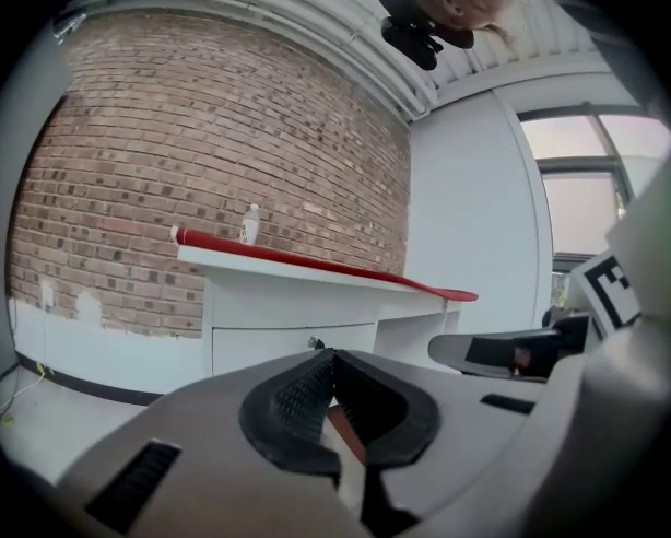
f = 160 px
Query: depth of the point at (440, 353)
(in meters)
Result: approx. 0.119 m
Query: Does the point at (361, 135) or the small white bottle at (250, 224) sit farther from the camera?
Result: the point at (361, 135)
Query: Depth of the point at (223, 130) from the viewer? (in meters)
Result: approx. 0.545 m
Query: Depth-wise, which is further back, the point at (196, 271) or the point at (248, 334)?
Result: the point at (196, 271)
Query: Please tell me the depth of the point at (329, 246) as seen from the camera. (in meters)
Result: approx. 0.954 m
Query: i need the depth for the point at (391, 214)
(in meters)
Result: approx. 1.313 m
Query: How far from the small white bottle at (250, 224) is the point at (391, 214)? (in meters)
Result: approx. 1.125 m
